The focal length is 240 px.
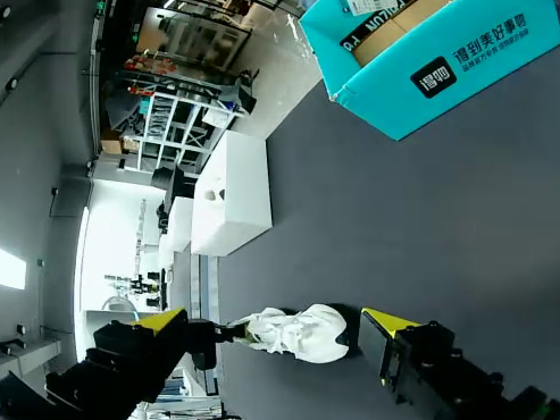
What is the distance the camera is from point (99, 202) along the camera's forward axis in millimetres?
3864

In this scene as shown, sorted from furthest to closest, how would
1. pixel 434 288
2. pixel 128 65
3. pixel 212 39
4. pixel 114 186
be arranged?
pixel 114 186 → pixel 212 39 → pixel 128 65 → pixel 434 288

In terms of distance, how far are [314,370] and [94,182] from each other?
5389 mm

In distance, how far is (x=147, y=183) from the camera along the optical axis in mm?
4469

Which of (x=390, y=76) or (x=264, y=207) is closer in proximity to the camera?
(x=390, y=76)

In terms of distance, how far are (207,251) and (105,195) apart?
461.0cm

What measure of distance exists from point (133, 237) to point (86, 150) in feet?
7.129

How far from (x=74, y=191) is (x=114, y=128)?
74.85 inches

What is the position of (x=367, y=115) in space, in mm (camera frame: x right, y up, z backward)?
(122, 134, -299)

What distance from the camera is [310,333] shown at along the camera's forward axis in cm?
34.3

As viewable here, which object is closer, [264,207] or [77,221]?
[264,207]

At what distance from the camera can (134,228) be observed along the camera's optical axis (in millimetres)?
4041

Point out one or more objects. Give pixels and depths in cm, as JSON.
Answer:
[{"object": "shoebox", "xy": [440, 73], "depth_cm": 21.3}, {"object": "distant shoe", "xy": [302, 334], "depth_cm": 34.4}]

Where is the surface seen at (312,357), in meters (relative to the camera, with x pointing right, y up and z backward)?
(0.055, -0.238, -0.333)

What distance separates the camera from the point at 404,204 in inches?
13.03

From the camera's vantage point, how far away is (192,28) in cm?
354.1

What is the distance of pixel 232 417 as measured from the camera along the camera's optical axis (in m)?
1.485

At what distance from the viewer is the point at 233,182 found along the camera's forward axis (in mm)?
634
